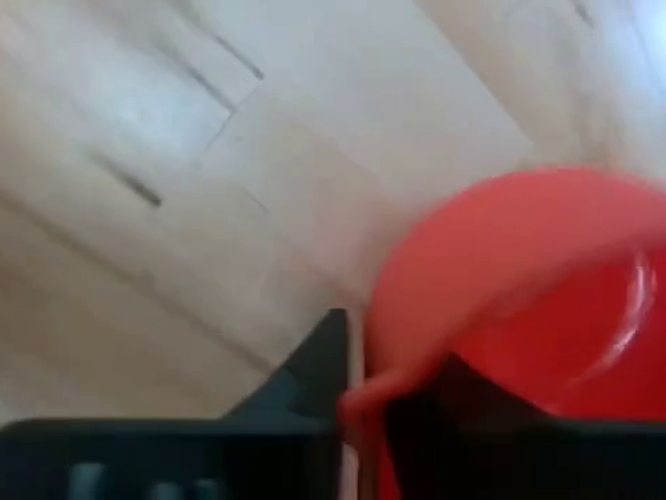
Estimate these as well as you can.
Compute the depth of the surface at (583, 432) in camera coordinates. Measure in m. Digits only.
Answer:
0.037
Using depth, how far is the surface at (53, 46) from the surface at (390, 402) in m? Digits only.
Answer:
0.095
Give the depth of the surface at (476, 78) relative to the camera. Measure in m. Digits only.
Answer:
0.128
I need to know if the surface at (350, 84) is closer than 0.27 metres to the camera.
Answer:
Yes
